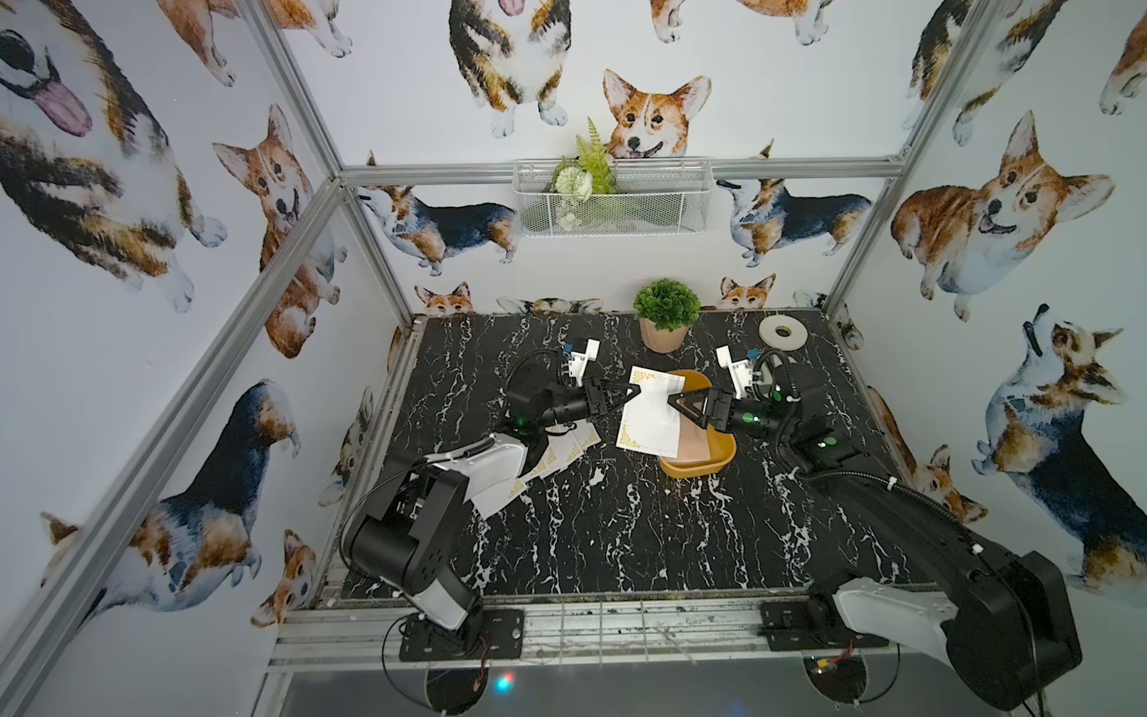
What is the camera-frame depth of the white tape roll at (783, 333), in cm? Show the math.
Physical size ~ 13.0 cm
Edge pixels: (758, 333), (808, 333)
Apparent size = 808 - 758 = 50 px
Focal length ~ 450 px
Depth = focal length * physical size / apparent size = 450 * 13.0 / 50 = 117.0 cm
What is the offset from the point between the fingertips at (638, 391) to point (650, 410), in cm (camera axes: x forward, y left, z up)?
-0.4, -2.1, -3.3
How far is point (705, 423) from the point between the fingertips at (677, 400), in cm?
9.7
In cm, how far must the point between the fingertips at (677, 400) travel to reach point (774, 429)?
16.7
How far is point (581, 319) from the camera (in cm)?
123.5
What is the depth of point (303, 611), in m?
0.82
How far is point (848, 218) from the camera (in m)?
1.06
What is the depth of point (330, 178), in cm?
91.5
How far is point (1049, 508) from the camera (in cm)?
67.9
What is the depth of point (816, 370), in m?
1.11
